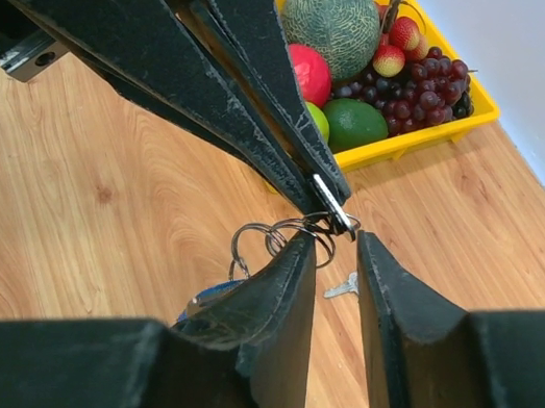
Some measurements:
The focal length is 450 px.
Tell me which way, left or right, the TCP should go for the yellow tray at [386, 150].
Right.
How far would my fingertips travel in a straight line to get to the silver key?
0.292m.
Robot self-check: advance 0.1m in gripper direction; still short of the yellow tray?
Yes.
